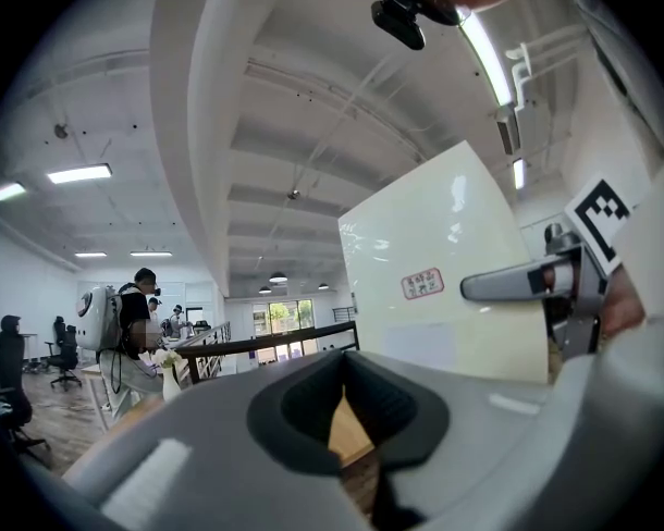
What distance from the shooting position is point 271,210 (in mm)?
3980

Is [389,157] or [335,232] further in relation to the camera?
[335,232]

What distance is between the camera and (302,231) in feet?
17.552

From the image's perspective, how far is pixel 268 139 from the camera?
213.7cm

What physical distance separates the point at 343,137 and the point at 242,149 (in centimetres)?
162.2

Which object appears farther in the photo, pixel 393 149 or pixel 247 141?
pixel 393 149

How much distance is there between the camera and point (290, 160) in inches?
99.03

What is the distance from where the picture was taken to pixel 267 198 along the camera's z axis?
11.784 feet

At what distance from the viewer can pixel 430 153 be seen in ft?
7.979

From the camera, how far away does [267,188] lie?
3313 mm

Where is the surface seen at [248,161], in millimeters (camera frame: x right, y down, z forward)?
(-1488, -1847, 2501)

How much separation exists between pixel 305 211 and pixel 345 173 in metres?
1.496

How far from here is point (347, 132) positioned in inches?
86.34

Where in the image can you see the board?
(444,275)

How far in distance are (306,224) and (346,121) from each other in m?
3.272

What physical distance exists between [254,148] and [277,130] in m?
0.474

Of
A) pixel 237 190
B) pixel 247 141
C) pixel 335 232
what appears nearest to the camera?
pixel 247 141

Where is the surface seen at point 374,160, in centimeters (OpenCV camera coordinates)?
(82.9, -208.9, 288.5)
